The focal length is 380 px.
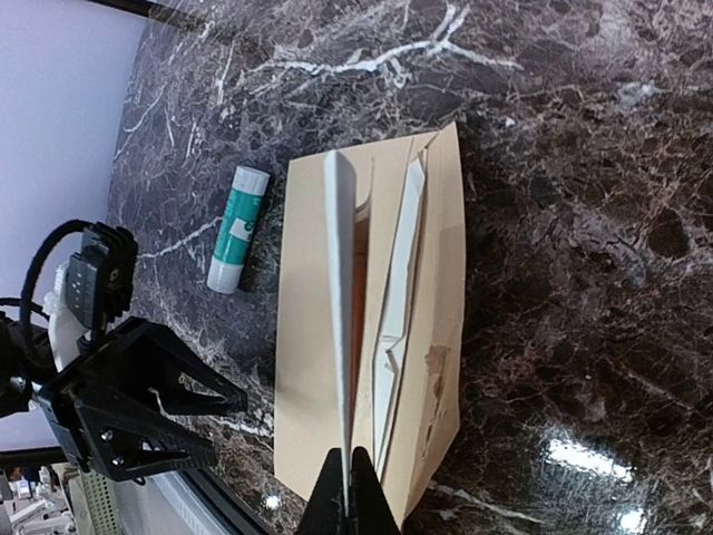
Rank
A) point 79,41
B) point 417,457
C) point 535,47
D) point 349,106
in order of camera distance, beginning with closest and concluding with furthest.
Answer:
1. point 535,47
2. point 417,457
3. point 349,106
4. point 79,41

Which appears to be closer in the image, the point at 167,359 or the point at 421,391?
the point at 421,391

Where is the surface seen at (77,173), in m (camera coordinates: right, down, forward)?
(-0.536, -0.189, 0.617)

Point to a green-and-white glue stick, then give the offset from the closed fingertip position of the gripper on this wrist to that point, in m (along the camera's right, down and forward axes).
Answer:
(237, 230), offset (-0.073, -0.078, 0.156)

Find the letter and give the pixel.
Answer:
[339,279]

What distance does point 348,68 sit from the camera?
20.8 cm

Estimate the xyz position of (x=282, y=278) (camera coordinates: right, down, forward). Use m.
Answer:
(-0.040, 0.006, 0.236)

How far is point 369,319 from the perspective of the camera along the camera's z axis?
18.5cm

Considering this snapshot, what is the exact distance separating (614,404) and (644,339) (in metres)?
0.03

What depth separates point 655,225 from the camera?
0.10 meters

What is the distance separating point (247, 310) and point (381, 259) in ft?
0.42

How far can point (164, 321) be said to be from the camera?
38.7 cm

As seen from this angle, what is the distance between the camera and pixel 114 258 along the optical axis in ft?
0.55

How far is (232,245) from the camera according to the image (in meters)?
0.25

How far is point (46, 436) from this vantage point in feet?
1.99

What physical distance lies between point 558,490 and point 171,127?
19.27 inches

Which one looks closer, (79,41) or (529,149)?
(529,149)

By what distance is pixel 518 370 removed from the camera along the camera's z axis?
13.8 cm

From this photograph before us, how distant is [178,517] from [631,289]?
0.51 m
